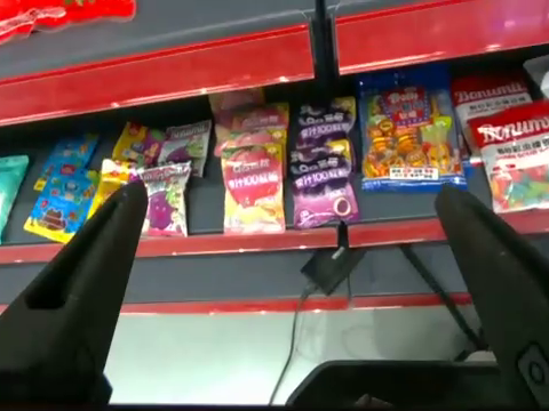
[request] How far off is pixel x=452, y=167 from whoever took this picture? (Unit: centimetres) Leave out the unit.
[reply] 59.6
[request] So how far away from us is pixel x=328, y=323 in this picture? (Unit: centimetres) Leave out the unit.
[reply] 101.2
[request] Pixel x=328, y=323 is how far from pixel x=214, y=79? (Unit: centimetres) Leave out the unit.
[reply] 85.2
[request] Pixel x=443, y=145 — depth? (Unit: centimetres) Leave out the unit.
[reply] 61.4
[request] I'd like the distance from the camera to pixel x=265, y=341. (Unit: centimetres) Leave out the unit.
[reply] 103.4
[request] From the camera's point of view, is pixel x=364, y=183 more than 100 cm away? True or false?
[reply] false
